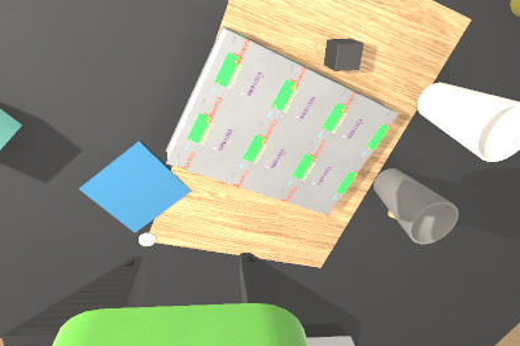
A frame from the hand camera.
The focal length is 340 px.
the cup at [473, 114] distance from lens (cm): 37.1
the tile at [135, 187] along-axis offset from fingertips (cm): 27.2
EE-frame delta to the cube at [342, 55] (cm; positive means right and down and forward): (+15.6, -6.2, +25.9)
